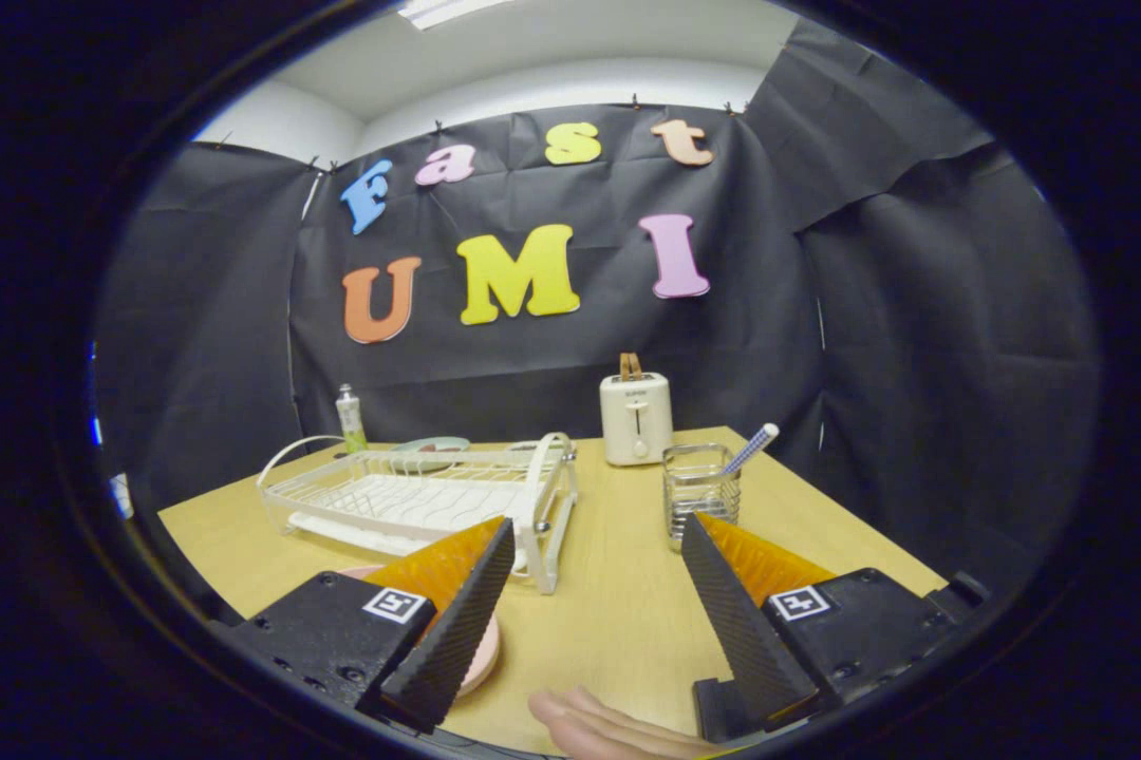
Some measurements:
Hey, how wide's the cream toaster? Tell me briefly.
It's about 12 cm across.
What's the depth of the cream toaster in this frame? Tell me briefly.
Depth: 57 cm.
